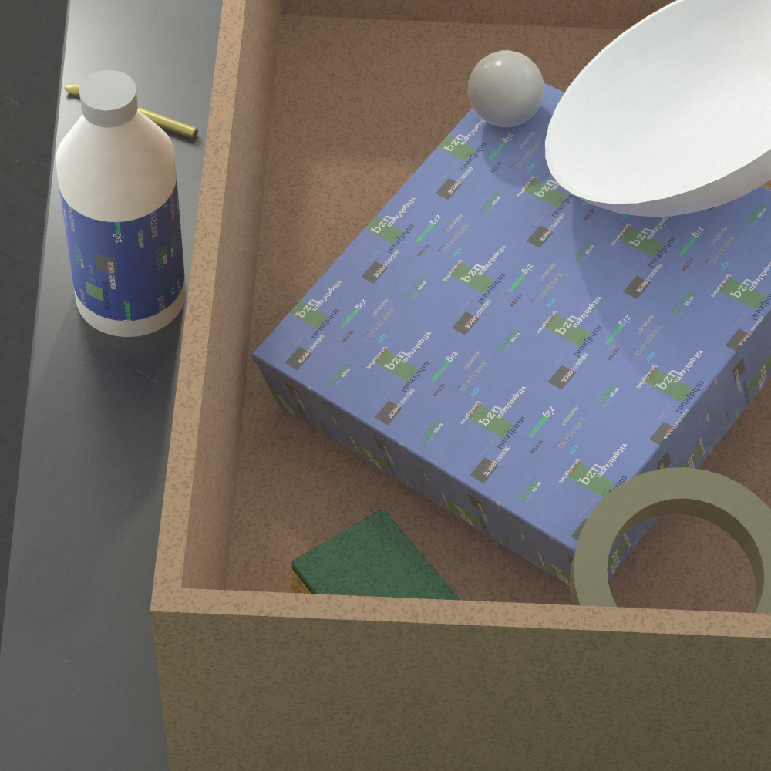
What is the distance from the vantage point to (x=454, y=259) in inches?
46.64

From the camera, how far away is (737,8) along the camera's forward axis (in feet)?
3.904

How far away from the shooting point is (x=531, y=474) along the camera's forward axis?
1099 millimetres

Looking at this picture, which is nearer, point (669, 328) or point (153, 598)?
point (153, 598)

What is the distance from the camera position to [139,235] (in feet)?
3.910

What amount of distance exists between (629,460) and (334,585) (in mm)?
167

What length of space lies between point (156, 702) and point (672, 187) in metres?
0.386

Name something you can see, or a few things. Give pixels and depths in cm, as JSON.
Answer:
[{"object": "box", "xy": [529, 340], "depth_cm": 114.4}]

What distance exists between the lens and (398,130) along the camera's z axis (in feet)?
4.463

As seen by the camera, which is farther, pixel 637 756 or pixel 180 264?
pixel 180 264

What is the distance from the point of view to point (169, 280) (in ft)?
4.064

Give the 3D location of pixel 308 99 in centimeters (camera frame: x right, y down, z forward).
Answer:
(-4.9, -18.2, 137.5)

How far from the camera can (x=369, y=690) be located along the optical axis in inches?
37.03

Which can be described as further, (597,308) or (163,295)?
(163,295)

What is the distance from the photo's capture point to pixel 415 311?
1.172 m

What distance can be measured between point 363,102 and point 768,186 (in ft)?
0.855

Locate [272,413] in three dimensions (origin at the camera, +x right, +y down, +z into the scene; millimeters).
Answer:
(-64, 16, 1225)

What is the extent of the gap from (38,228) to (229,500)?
1.225m
